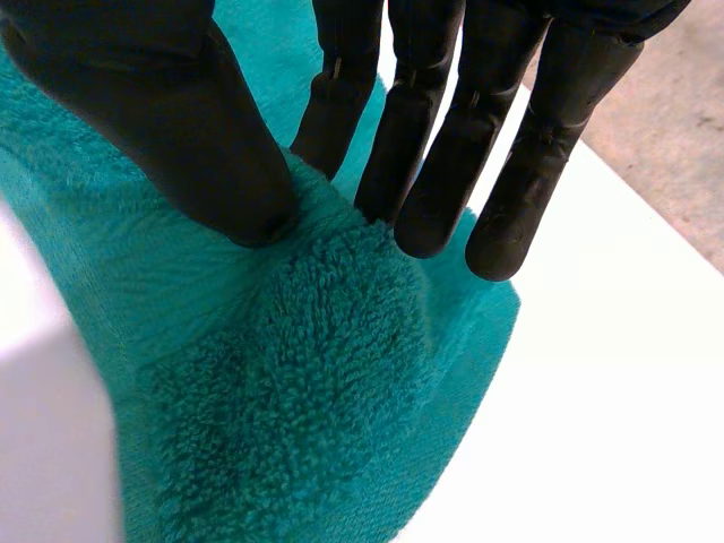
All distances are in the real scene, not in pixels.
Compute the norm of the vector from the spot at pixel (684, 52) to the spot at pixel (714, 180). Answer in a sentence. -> Taking depth into account, the spot at pixel (684, 52) and the spot at pixel (714, 180) are 15.6 cm apart.
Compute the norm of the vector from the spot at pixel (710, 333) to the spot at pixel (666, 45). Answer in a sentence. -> Taking depth into account, the spot at pixel (710, 333) and the spot at pixel (666, 45) are 35.8 cm apart.
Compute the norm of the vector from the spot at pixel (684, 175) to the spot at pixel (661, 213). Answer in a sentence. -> Taking depth into account, the spot at pixel (684, 175) and the spot at pixel (661, 213) are 5.3 cm apart.
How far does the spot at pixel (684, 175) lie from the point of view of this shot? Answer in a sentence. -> From where the picture was taken, the spot at pixel (684, 175) is about 55.3 cm away.
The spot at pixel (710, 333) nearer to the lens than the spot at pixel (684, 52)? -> yes
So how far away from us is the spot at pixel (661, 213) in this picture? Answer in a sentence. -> The spot at pixel (661, 213) is at a depth of 58.1 cm.
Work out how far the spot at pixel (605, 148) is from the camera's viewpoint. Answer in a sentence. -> Relative to the camera, the spot at pixel (605, 148) sits at a depth of 59.1 cm.
